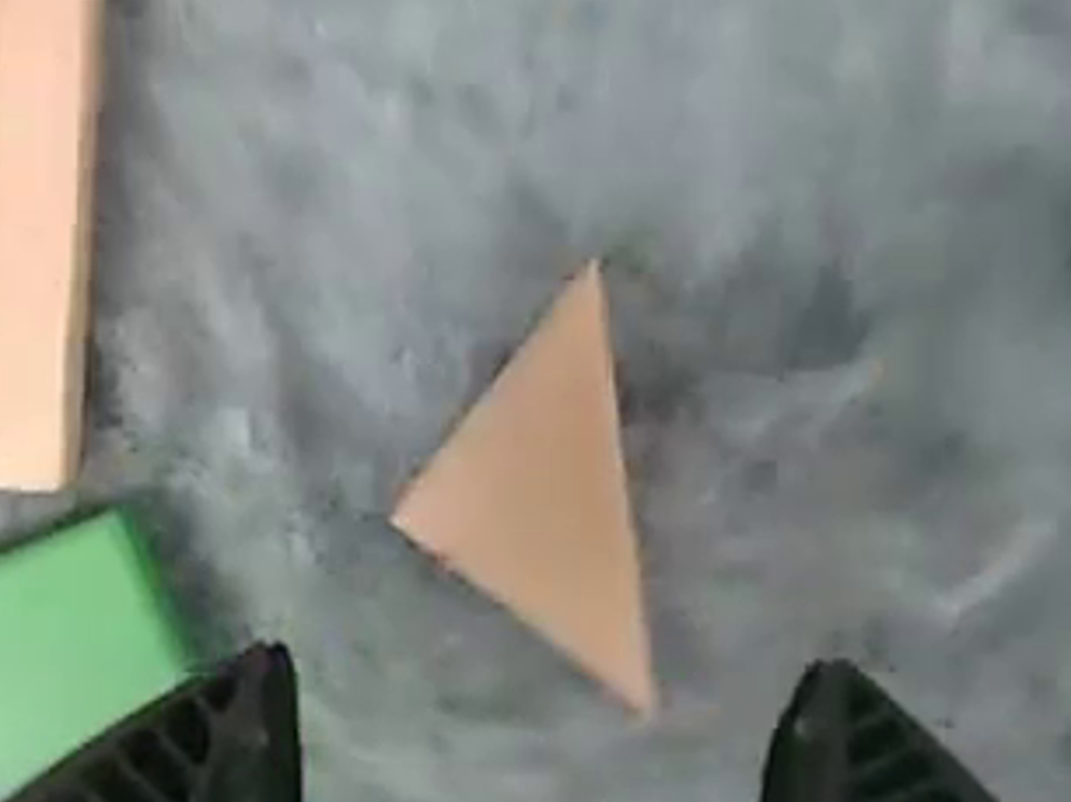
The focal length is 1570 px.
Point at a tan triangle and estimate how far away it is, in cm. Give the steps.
Pixel: (519, 502)
Edges: (393, 517), (626, 487)
Apparent span = √((626 - 393)² + (517 - 487)²) = 235 px
True span ≈ 2.4 cm
Distance from the camera = focal length · true span / apparent span = 1570 · 2.4 / 235 = 16.0 cm
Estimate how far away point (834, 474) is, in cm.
17.4
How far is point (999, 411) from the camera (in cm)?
17.4
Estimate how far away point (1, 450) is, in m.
0.159
